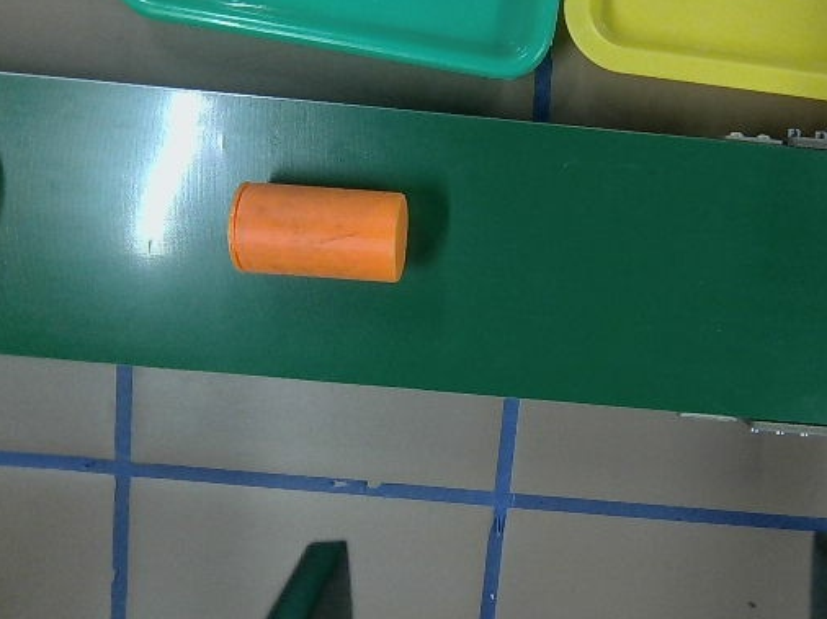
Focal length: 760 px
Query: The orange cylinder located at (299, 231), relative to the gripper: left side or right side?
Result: left
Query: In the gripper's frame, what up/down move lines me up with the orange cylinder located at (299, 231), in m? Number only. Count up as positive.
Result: 0.06
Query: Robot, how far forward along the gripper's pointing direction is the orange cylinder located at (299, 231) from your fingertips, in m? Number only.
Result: 0.22
